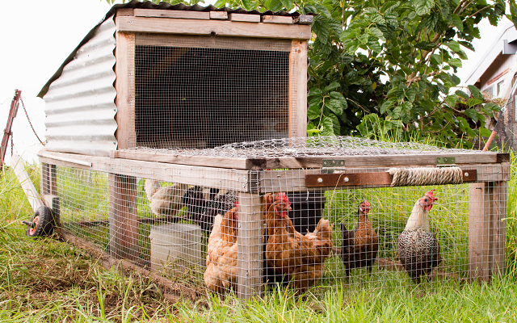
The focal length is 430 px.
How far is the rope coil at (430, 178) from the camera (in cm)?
226.2
